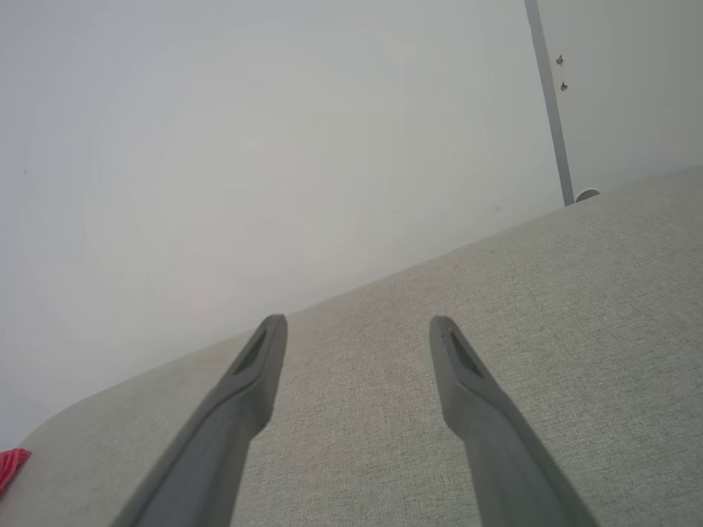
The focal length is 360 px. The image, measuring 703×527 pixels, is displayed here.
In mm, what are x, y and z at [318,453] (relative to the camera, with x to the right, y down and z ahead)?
(-23, 133, 255)

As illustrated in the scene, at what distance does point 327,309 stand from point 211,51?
15.02 inches

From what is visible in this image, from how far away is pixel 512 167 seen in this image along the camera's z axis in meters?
0.546

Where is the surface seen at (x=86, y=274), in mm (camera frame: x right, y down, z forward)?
(-473, 19, 645)

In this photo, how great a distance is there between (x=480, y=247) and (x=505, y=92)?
0.825 feet

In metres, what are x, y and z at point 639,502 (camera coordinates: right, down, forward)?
(0.129, 0.107, 0.157)

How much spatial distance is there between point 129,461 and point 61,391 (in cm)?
61.6

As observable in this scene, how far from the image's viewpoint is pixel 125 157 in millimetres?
550

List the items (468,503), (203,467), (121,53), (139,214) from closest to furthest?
1. (203,467)
2. (468,503)
3. (121,53)
4. (139,214)

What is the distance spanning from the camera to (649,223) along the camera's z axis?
313 mm

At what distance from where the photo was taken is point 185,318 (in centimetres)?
68.5

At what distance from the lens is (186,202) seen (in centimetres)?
58.3

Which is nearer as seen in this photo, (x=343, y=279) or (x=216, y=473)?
(x=216, y=473)

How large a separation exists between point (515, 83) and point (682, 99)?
11.81 inches

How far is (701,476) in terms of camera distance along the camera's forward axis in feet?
0.504

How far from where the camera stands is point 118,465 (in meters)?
0.352

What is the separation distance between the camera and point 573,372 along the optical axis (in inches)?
8.74

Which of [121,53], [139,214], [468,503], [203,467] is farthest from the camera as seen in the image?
[139,214]

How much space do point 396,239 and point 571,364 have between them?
39.6 centimetres

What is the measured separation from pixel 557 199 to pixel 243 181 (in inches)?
19.30

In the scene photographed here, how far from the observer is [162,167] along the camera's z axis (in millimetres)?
557

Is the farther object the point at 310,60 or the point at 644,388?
the point at 310,60

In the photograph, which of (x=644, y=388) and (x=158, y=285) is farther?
(x=158, y=285)
